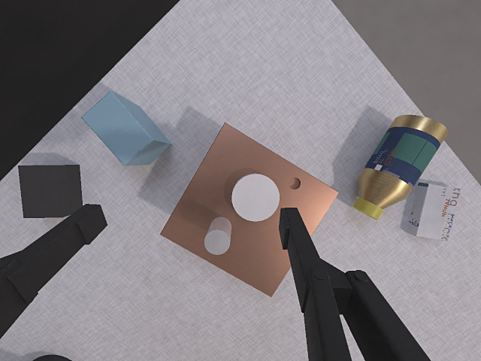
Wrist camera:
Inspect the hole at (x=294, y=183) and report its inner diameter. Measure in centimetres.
1.2 cm
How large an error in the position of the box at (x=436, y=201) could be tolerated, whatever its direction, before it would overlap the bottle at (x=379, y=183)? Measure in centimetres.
3.2 cm
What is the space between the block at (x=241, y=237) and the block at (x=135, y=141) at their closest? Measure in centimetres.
5.2 cm
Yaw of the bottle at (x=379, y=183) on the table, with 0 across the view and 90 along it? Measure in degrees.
60°
